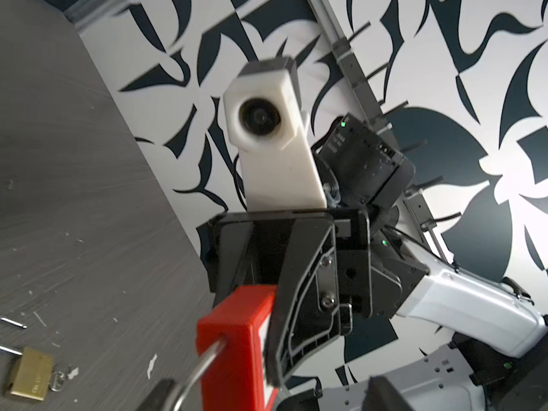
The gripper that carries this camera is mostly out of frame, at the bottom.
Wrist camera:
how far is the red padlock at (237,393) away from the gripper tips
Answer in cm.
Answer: 1.6
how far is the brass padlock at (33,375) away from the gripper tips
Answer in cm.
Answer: 26.6
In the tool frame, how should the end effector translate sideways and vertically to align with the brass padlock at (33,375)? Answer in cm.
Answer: left by 19.0, down by 14.1
